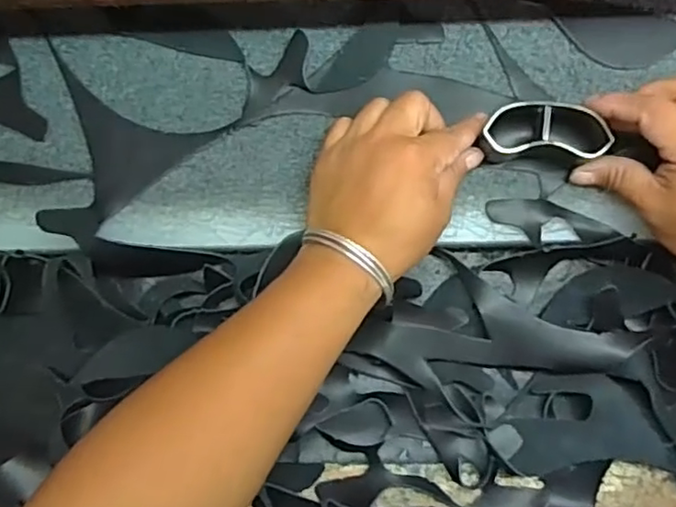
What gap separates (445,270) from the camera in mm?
452

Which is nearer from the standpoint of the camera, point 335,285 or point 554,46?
point 335,285

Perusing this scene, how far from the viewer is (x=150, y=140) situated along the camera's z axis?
1.376 feet

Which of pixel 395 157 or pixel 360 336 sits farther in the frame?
pixel 360 336

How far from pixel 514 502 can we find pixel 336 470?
120 mm

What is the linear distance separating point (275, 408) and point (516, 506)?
0.632 feet

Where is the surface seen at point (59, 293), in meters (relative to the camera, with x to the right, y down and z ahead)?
(-0.187, 0.027, 0.424)

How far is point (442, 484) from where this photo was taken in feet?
1.375

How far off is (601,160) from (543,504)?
229 mm

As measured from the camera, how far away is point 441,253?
447 mm

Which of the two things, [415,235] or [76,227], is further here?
[76,227]

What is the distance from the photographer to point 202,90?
42.6 centimetres

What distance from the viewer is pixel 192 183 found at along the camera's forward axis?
414mm

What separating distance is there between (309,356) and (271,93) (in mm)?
185

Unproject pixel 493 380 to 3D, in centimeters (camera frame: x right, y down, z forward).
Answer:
(10.8, 8.9, 43.5)

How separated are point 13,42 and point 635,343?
0.458m

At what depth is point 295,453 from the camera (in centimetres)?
41.6

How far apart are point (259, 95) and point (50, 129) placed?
13.9 cm

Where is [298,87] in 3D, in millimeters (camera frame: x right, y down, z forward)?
(-26, -110, 420)

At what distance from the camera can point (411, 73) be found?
425 mm

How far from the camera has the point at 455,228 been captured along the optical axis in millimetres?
416
